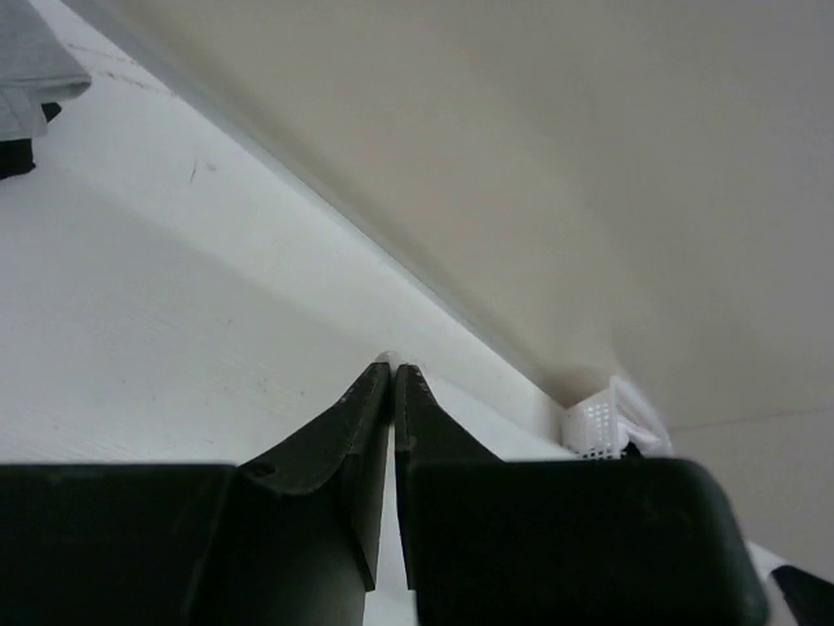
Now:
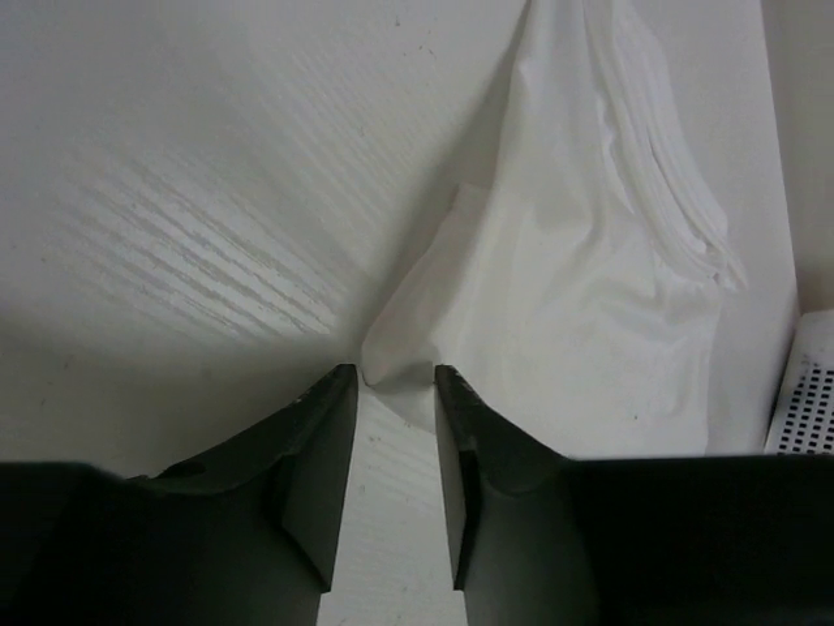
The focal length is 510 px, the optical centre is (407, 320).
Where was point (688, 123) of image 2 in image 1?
[299, 352]
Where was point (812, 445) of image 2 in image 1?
hidden
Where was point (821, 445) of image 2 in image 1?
hidden
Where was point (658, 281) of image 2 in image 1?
hidden
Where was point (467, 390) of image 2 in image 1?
on the gripper
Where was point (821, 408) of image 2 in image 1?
hidden
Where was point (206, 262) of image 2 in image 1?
out of view
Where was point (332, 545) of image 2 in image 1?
on the gripper
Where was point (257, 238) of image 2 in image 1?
out of view
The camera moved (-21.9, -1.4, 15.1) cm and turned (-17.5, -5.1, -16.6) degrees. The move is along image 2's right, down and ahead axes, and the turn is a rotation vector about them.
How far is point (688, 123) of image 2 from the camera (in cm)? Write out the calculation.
In image 1: (299, 352)
Lens distortion: small
Corrected for the turn = (299, 352) rotated by (17.5, 5.1, 16.6) degrees = (361, 170)
Shift in x = 361 - 688 = -327 px
Pixels from centre = 361 - 407 = -46 px
Depth = (focal length * move right - pixels from centre * move ahead) / shift = (510 * (-21.9) - (-46) * 15.1) / (-327) = (-11169 - (-694.6)) / (-327) = -10474.4 / (-327) = 32.0 cm
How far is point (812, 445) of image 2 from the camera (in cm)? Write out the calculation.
In image 1: hidden, so can't triangulate
Depth by eye ≈ 58.1 cm
